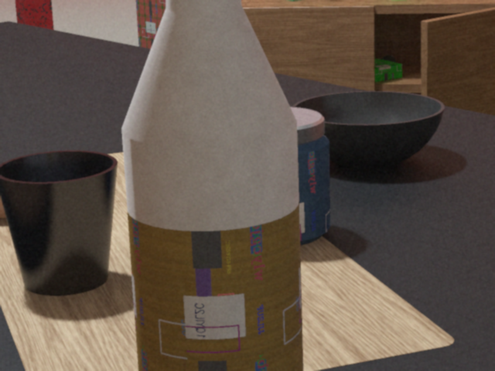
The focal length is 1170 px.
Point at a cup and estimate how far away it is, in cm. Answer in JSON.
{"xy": [60, 218], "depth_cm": 80.0}
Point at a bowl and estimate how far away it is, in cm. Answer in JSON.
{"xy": [375, 137], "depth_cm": 106.3}
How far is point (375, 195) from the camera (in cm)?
102.6
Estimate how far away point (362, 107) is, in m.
1.19
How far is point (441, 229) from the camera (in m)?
0.93
